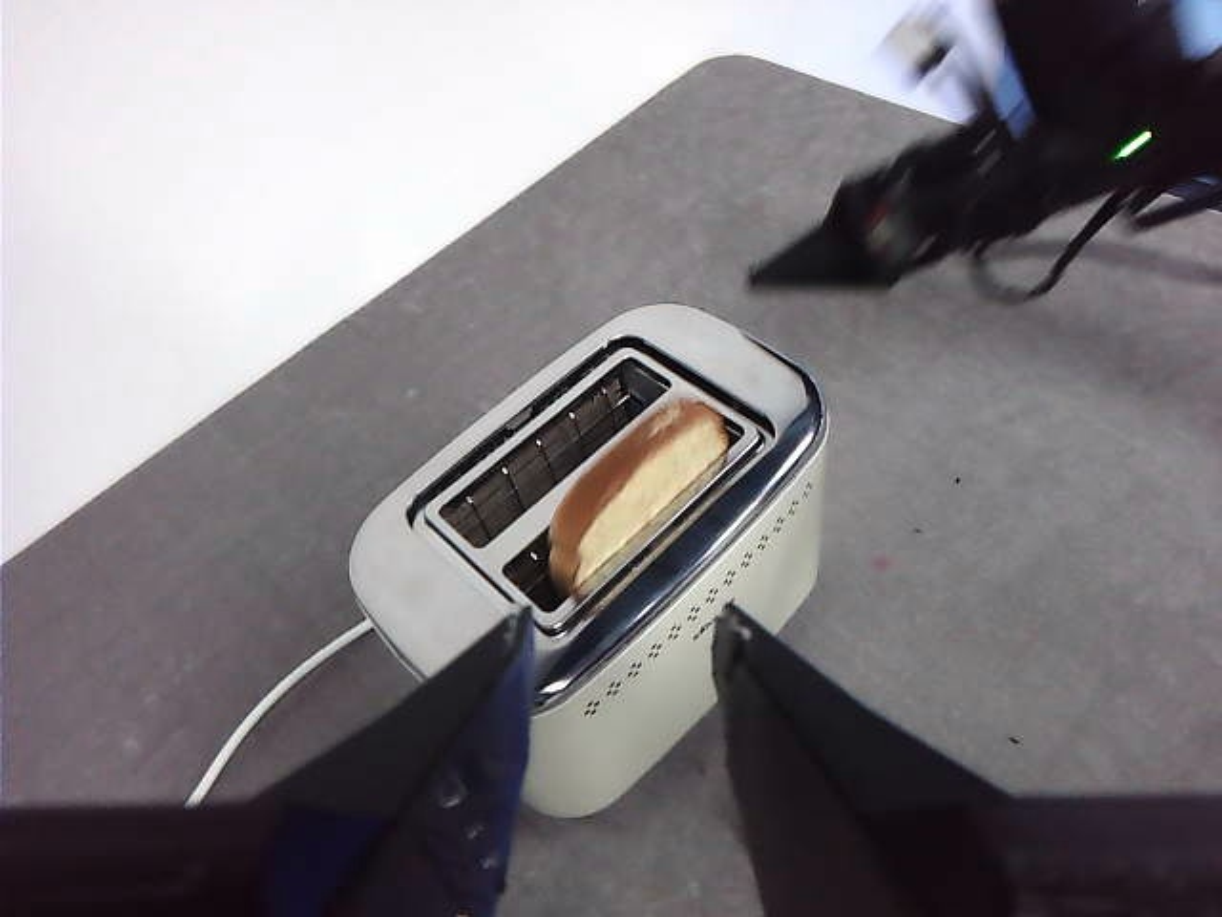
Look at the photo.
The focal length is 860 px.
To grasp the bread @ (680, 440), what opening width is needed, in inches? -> A grasp on the bread @ (680, 440) requires a jaw opening of about 1.5 in.
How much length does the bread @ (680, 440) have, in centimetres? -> The estimated length of the bread @ (680, 440) is 11.1 cm.
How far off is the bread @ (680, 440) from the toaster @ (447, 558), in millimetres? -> Measured point to point, the toaster @ (447, 558) and the bread @ (680, 440) are 129 mm apart.
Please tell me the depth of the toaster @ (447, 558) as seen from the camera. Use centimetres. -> From where the picture was taken, the toaster @ (447, 558) is about 42.7 cm away.
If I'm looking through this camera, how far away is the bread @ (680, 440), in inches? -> Measured from the camera, the bread @ (680, 440) is 16.5 in away.
